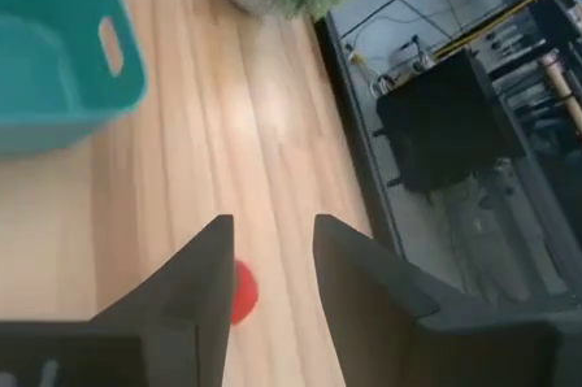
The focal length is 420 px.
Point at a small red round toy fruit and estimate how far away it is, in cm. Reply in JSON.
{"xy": [244, 301], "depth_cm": 23.9}
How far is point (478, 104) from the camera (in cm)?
198.2
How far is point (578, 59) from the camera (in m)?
2.54
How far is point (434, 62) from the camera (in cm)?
230.5
